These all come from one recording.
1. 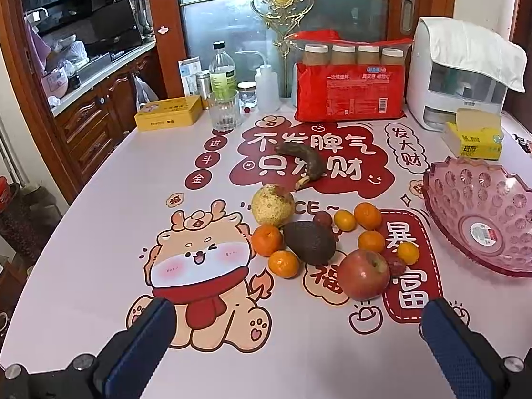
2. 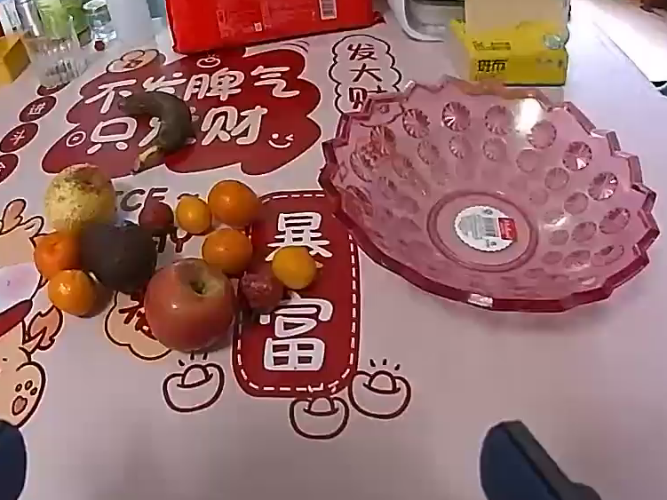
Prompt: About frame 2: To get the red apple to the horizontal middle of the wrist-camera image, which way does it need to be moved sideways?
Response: right

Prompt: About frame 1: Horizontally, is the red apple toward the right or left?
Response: right

